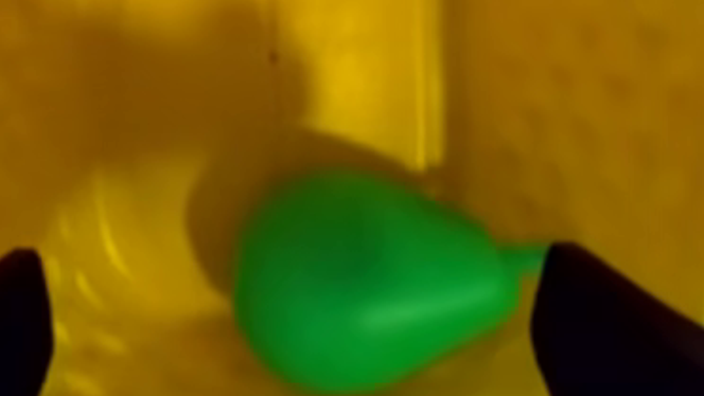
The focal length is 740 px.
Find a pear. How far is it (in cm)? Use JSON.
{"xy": [358, 279], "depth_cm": 19.1}
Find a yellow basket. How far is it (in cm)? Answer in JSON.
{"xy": [595, 61], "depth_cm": 18.6}
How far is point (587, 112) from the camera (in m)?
0.191
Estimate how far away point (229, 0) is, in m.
0.229
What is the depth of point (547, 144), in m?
0.208
